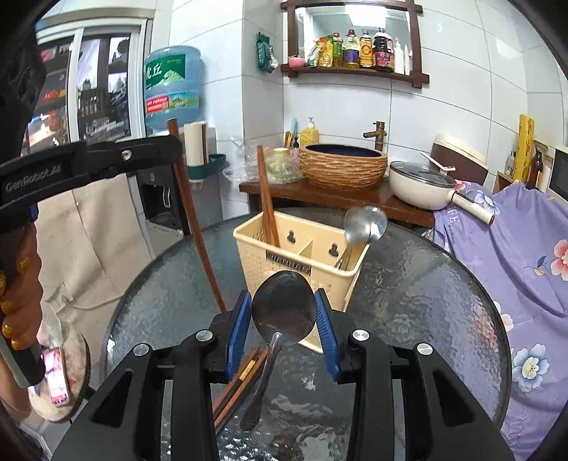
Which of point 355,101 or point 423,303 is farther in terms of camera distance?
point 355,101

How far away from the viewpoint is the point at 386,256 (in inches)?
17.95

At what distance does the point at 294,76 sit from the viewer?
0.937 metres

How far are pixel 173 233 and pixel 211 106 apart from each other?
60.4 centimetres

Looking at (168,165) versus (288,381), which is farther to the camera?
(168,165)

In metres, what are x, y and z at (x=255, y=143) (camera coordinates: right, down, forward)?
(-0.129, -0.442, 0.934)

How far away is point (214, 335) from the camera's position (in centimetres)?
7.6

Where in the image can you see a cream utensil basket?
(284, 248)

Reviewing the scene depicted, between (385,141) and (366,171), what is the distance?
40.7cm

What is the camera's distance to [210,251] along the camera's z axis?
478 millimetres

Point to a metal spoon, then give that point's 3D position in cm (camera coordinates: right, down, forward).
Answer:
(284,308), at (0.0, 3.6, 10.9)

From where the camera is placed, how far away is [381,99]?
85.1cm

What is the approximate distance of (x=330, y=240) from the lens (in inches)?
10.08

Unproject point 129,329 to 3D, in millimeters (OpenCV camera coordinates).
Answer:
(-264, 154, 281)

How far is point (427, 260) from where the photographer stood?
43.6 centimetres

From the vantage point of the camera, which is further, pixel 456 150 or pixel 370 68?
pixel 370 68

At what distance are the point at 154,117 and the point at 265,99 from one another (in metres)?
0.521

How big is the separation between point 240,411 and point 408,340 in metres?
0.256

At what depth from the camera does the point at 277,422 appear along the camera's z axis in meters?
0.185
